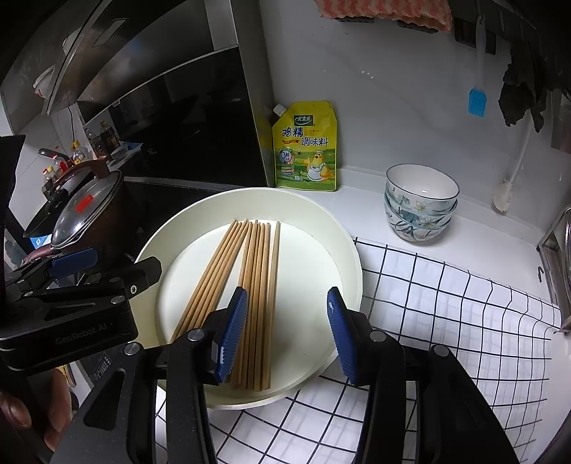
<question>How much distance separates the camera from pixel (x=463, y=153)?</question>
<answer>26.6 centimetres</answer>
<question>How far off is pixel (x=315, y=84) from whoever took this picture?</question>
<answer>30.5 centimetres</answer>
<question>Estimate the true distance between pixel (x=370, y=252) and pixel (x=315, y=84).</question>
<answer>29.7 centimetres</answer>
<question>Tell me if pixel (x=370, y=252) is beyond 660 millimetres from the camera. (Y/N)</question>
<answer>N</answer>
